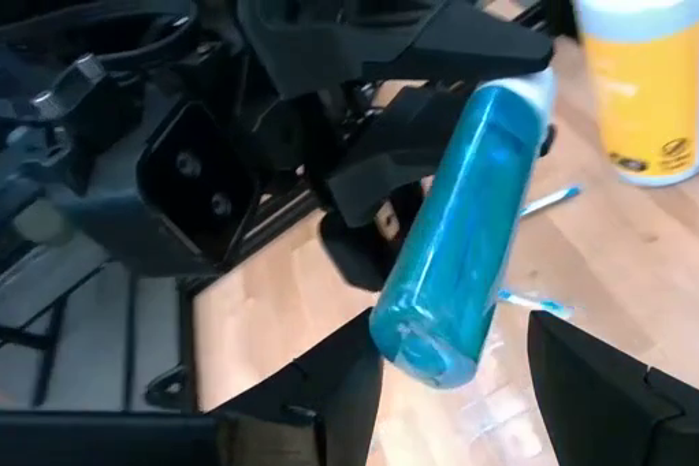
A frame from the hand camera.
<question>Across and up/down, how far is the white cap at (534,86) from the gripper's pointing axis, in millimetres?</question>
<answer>right by 21, up by 56</answer>
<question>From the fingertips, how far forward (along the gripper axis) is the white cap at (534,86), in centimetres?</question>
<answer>3</answer>
